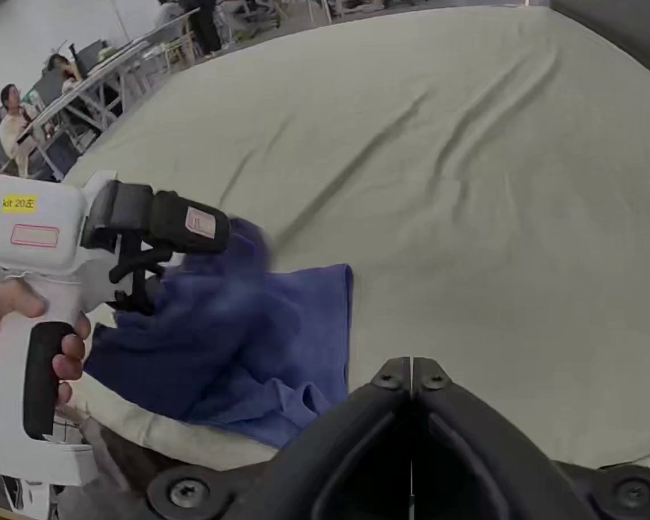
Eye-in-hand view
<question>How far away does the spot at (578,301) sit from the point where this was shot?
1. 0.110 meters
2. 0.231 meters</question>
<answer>2.</answer>
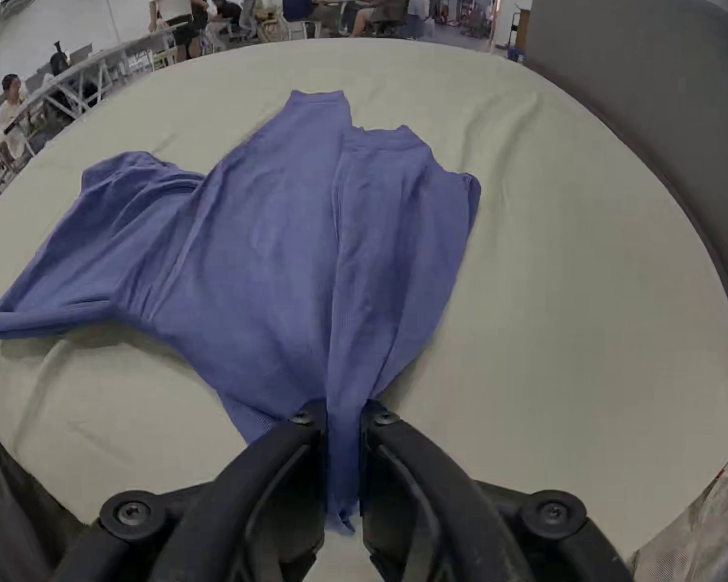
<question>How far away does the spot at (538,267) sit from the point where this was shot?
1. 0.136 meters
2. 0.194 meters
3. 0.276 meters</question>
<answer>2.</answer>
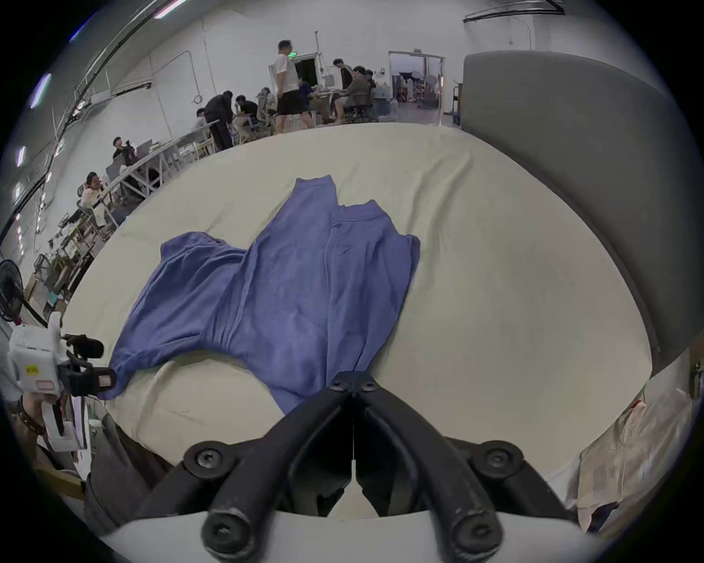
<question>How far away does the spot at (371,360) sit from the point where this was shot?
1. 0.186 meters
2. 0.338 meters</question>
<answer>1.</answer>
